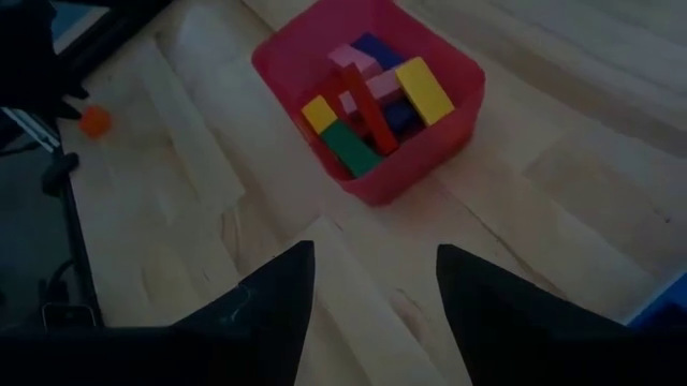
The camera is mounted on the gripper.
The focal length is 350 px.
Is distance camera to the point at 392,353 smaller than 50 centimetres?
Yes.
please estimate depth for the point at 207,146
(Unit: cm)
39.4 centimetres.
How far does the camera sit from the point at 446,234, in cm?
26.5 centimetres.
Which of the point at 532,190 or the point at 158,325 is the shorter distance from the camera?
The point at 532,190.
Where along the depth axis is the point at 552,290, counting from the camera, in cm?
22.6 centimetres.
